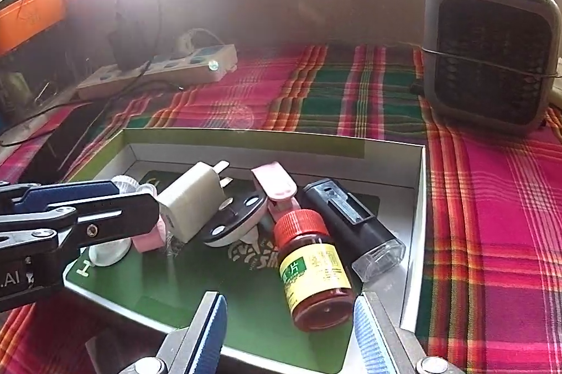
The red-capped bottle: how wide? Measure in inches. Leave out the unit.
1.1
how long the red-capped bottle is? Measure in inches. Leave out the unit.
2.4
How far from the camera would you say the red-capped bottle is? Measure in inches. Leave out the unit.
5.5
